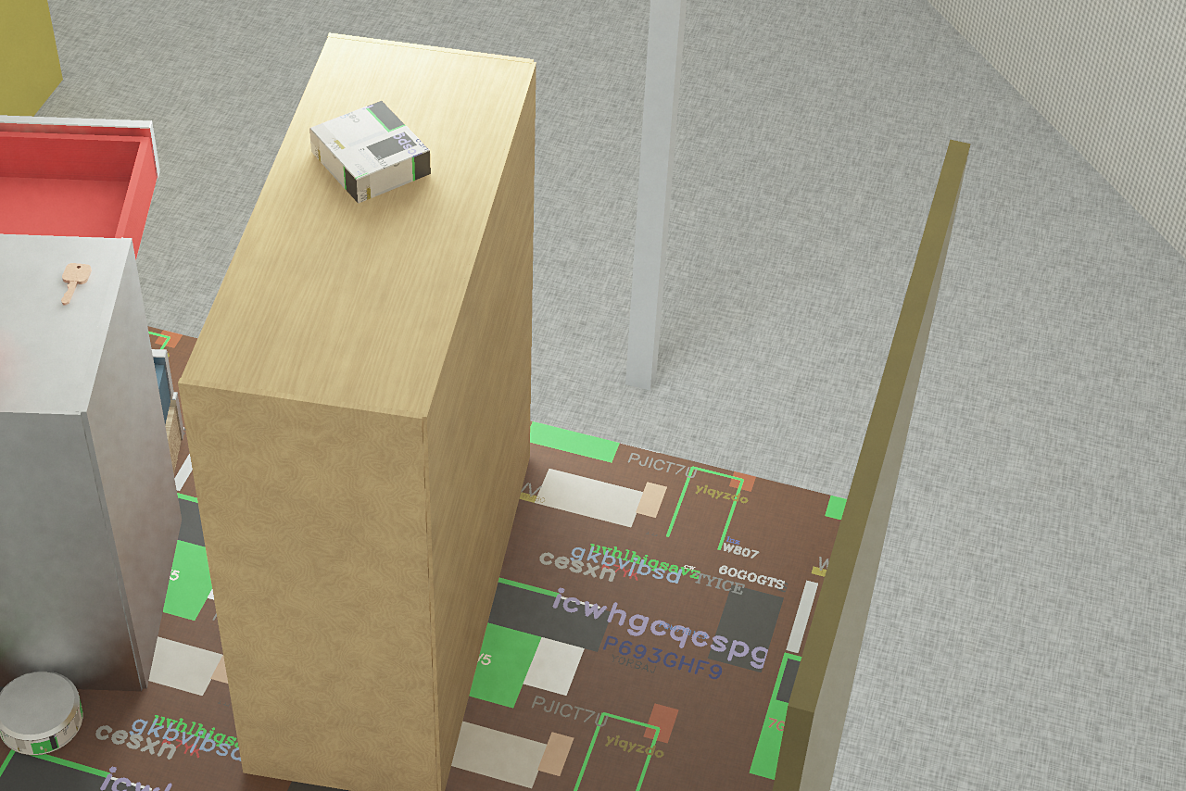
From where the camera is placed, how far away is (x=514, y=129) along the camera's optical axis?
1.86m

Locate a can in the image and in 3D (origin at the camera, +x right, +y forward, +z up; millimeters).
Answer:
[39, 712], at (-560, 2042, -321)

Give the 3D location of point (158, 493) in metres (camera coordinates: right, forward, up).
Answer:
(-0.459, 2.133, -0.103)

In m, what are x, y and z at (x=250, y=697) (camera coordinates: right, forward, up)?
(-0.329, 1.940, -0.291)

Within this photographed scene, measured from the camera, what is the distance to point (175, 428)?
7.539 feet

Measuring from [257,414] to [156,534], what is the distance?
21.20 inches

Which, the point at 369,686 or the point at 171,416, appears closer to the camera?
the point at 369,686

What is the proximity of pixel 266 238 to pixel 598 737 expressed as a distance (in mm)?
660

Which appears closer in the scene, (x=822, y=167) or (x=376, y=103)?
(x=376, y=103)

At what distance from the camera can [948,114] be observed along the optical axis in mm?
3971

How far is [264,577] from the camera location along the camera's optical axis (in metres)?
1.80

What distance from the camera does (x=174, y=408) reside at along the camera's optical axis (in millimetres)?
2289

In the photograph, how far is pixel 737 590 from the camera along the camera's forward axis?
2224mm

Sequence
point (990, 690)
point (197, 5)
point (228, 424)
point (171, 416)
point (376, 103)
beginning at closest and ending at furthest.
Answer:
1. point (228, 424)
2. point (376, 103)
3. point (171, 416)
4. point (990, 690)
5. point (197, 5)

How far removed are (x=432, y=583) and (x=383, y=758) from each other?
0.29 m

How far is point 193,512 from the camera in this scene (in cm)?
227.4

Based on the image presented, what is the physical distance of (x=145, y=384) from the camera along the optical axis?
6.704 ft

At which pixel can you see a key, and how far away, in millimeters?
(74,278), 1912 millimeters

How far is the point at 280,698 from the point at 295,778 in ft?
0.45
